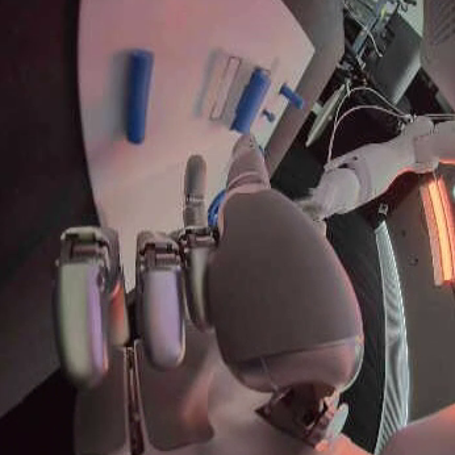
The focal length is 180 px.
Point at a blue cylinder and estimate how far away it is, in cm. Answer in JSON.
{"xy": [140, 69], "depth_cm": 7.8}
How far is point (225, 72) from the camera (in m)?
0.135
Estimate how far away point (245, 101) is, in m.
0.171
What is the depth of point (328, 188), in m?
0.339
